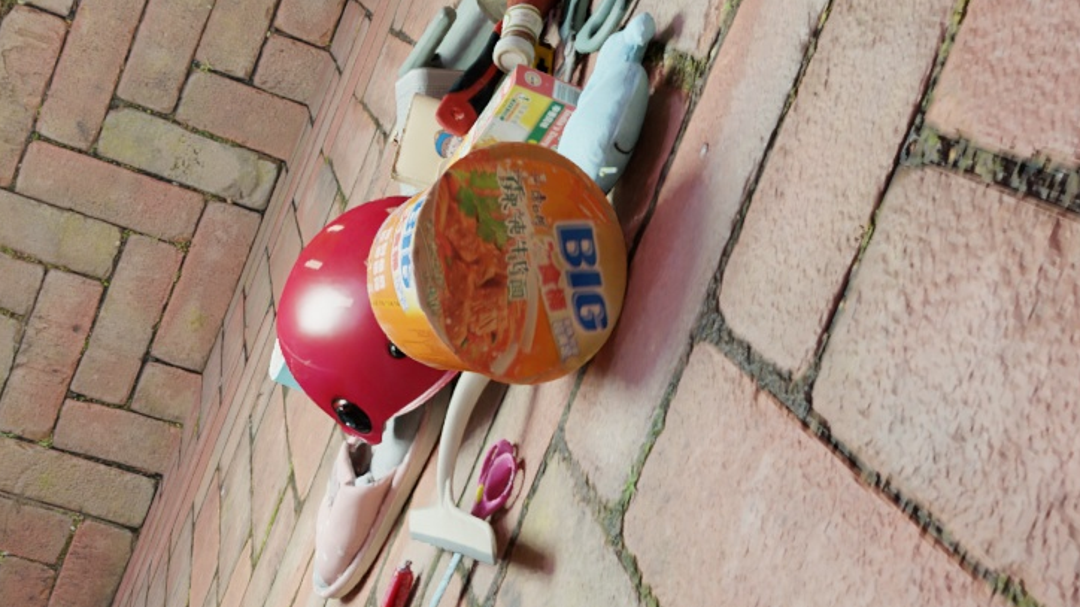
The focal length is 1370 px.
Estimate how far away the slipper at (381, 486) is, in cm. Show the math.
Opposite edges: (426, 401), (326, 599)
Real size across the line of sight ≈ 19.6 cm
Size in the image = √((426 - 326)² + (599 - 401)²) = 222 px
Distance = focal length × real size / size in the image = 1370 × 19.6 / 222 = 121.0 cm
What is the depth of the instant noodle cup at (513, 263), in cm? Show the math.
Opposite edges: (366, 263), (627, 263)
Real size across the line of sight ≈ 16.8 cm
Size in the image = 627 - 366 = 261 px
Distance = focal length × real size / size in the image = 1370 × 16.8 / 261 = 88.2 cm
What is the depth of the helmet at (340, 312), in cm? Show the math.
Opposite edges: (319, 230), (380, 439)
Real size across the line of sight ≈ 17.8 cm
Size in the image = √((380 - 319)² + (439 - 230)²) = 218 px
Distance = focal length × real size / size in the image = 1370 × 17.8 / 218 = 111.9 cm
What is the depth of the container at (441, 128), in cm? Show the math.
Opposite edges: (491, 64), (404, 192)
Real size across the line of sight ≈ 14.3 cm
Size in the image = √((491 - 404)² + (192 - 64)²) = 155 px
Distance = focal length × real size / size in the image = 1370 × 14.3 / 155 = 126.4 cm
